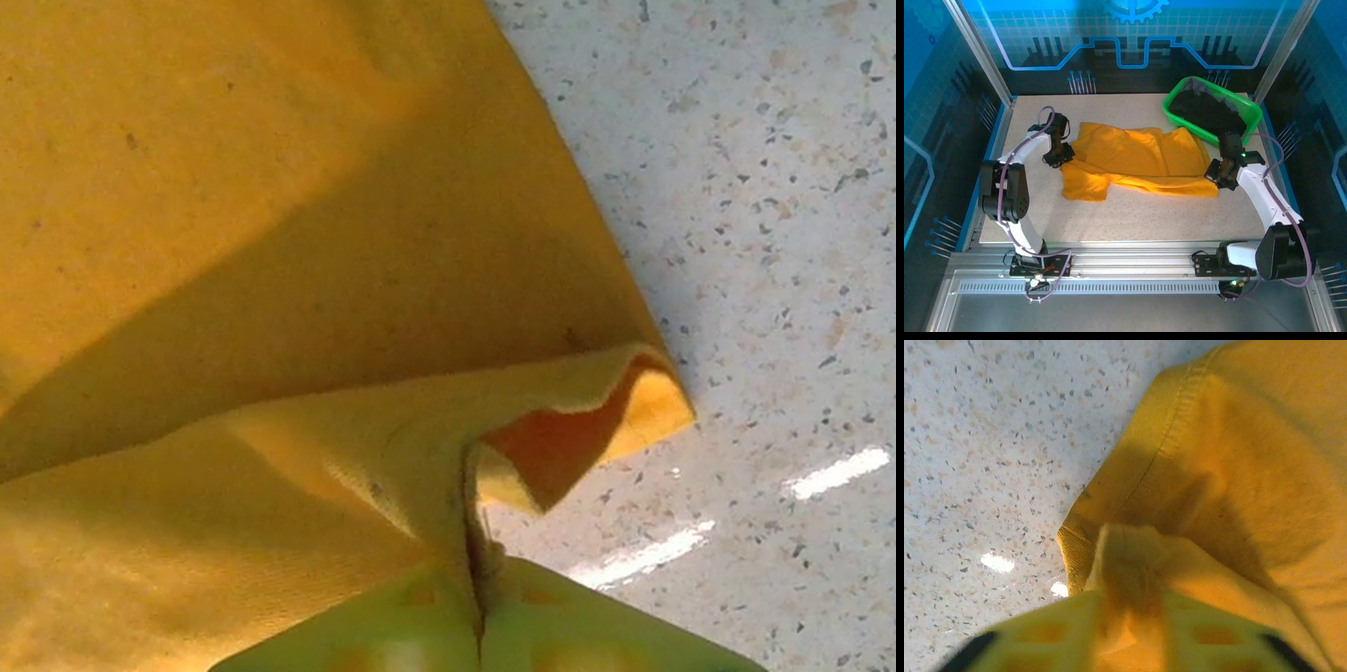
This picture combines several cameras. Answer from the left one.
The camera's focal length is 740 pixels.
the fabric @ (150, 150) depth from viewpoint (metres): 0.202
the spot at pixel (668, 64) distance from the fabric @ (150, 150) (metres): 0.139
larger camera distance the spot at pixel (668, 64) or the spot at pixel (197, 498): spot at pixel (197, 498)
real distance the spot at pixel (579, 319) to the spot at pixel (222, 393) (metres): 0.105
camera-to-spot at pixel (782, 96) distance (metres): 0.171
